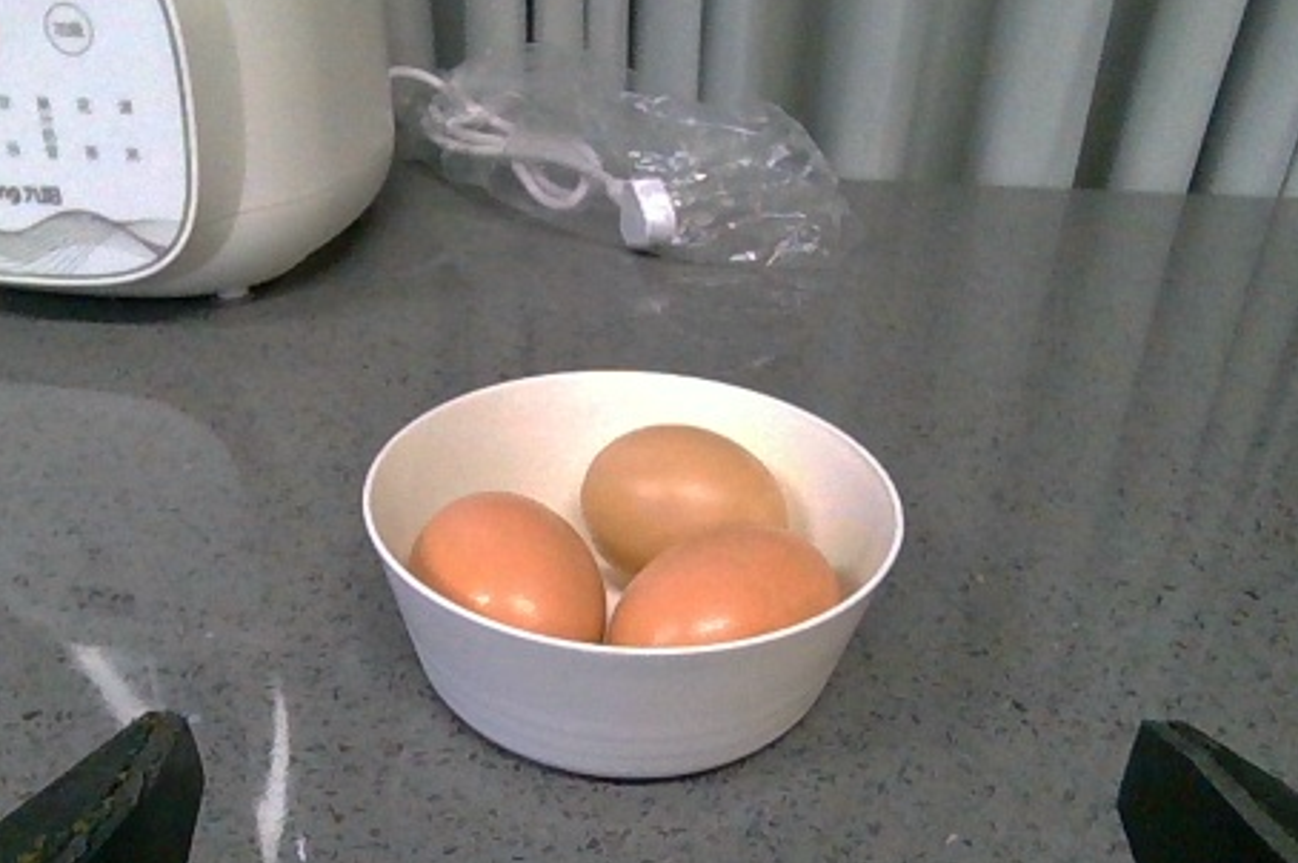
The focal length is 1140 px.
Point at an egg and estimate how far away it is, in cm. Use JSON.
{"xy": [498, 552], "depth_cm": 24.1}
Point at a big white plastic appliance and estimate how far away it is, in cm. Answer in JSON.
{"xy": [84, 15], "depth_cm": 37.2}
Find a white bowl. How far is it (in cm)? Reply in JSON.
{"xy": [593, 710], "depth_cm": 21.7}
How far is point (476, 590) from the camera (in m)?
0.235
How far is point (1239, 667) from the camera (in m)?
0.274
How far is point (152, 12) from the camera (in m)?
0.370
